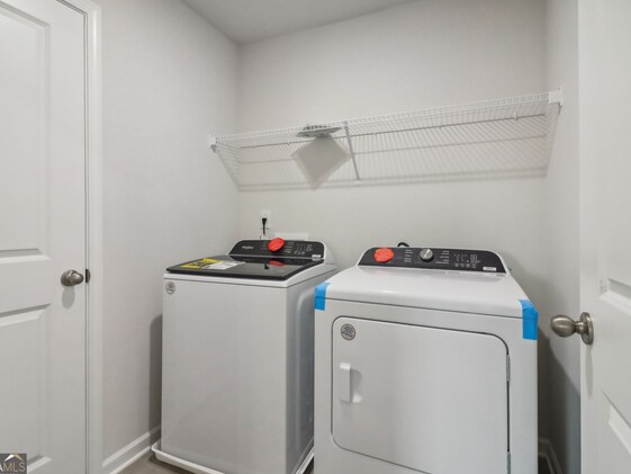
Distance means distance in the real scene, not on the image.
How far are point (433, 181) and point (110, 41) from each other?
1.87m

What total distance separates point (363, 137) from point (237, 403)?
1706 mm

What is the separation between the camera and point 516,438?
38.7 inches

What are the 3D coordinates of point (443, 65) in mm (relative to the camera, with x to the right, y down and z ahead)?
(772, -1031, 1844)

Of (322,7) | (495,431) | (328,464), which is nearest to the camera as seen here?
(495,431)

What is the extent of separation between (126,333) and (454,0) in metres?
2.62

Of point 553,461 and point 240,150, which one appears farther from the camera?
point 240,150

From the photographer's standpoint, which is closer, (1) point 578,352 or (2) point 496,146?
(1) point 578,352

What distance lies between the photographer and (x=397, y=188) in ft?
6.45

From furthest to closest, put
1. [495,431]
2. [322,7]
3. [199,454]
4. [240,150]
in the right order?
1. [240,150]
2. [322,7]
3. [199,454]
4. [495,431]

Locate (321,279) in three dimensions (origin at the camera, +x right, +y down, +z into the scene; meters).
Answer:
(0.03, 0.24, 1.73)

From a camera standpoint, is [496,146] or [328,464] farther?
[496,146]

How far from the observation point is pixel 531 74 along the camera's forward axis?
166 cm

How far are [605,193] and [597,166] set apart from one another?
0.07 m

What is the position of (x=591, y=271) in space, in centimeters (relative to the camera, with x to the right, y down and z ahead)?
(64, 8, 72)

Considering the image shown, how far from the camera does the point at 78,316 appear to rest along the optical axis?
4.49 feet

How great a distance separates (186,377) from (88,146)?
1.18 metres

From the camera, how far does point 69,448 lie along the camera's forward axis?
1.34m

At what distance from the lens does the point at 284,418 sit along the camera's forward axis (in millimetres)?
1340

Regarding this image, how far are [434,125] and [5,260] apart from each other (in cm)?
217

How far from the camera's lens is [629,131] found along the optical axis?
55 centimetres

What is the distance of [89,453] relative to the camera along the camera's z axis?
1.41m

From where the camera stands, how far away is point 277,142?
7.44 feet
